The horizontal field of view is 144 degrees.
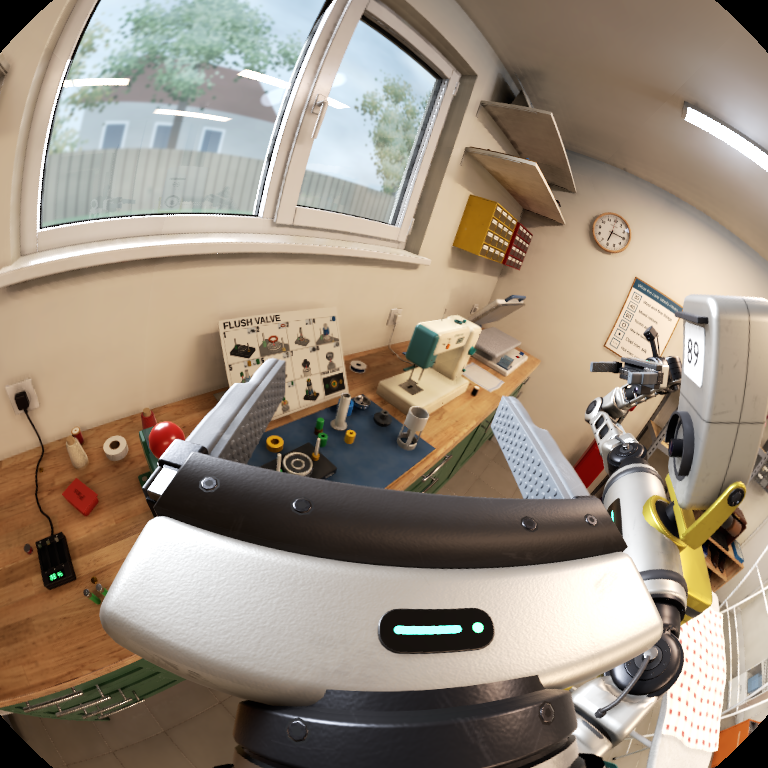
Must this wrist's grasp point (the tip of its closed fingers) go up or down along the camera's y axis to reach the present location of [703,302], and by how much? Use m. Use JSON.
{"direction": "up", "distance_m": 0.092}

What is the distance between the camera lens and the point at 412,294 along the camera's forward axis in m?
1.45

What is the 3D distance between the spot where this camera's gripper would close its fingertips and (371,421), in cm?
81.1

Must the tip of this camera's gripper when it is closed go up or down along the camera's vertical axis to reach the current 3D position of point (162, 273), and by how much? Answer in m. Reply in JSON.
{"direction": "up", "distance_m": 0.269}

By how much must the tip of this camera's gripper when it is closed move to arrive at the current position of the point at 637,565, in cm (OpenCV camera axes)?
(29.7, 21.1, 7.6)

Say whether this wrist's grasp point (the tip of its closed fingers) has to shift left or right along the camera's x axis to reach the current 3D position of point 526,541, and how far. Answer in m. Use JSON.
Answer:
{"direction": "right", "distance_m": 0.025}

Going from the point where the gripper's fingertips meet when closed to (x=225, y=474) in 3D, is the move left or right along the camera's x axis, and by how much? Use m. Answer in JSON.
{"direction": "left", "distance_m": 0.040}

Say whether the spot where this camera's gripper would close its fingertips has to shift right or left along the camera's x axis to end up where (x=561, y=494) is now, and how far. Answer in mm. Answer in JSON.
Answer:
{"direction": "right", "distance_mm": 56}

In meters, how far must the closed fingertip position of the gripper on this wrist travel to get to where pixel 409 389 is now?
0.94

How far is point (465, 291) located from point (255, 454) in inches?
65.29

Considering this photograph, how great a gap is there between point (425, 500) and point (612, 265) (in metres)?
2.42

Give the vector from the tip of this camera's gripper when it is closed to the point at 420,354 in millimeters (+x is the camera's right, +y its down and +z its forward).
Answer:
(116, -104, 852)

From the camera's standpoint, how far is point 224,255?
67.0 cm

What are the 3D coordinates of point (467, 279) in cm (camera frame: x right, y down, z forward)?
(53.1, -66.5, 182.0)

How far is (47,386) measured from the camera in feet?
1.35

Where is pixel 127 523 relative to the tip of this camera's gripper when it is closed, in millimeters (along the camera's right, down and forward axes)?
(-536, 283, 275)

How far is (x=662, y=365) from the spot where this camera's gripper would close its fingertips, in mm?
593

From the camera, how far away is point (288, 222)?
32.19 inches

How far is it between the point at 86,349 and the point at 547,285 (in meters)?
2.55

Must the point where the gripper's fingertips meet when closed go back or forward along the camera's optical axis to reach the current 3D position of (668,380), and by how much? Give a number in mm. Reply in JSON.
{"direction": "forward", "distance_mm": 292}
